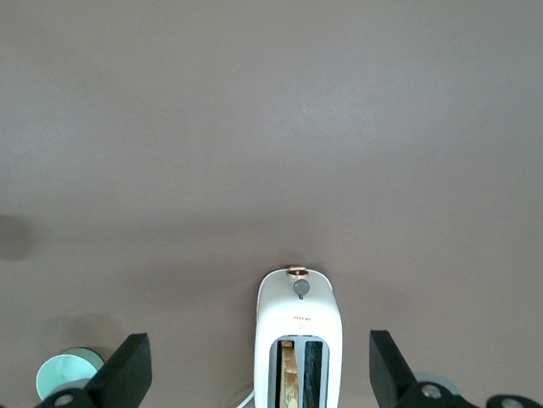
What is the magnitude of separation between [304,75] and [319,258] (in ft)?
1.083

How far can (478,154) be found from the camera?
2.144ft

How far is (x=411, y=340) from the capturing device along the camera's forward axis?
27.86 inches

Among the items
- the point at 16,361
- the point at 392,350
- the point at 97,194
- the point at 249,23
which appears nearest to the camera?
the point at 392,350

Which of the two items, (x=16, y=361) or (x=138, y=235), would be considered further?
(x=16, y=361)

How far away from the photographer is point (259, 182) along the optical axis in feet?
2.217

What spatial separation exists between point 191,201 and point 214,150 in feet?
0.336

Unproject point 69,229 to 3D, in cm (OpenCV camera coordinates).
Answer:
(-37.5, 4.8, 70.2)

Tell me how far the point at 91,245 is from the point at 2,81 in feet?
1.075

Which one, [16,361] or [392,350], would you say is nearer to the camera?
[392,350]

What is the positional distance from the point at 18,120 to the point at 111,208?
223 millimetres

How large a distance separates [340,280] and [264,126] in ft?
1.039

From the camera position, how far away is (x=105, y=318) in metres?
0.725

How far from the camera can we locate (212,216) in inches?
27.10

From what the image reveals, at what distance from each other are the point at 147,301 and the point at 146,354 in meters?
0.612

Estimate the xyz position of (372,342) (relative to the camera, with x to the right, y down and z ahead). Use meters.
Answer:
(0.042, 0.057, 0.152)

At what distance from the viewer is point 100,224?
0.699 meters

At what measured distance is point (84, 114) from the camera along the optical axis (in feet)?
2.200

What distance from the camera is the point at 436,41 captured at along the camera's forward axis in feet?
2.064

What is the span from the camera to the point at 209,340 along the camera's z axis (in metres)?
0.723

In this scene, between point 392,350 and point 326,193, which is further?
point 326,193

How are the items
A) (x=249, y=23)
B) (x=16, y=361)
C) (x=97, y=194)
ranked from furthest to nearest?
(x=16, y=361) > (x=97, y=194) > (x=249, y=23)

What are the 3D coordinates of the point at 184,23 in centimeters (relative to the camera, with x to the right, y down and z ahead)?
(-15.0, -31.0, 64.2)
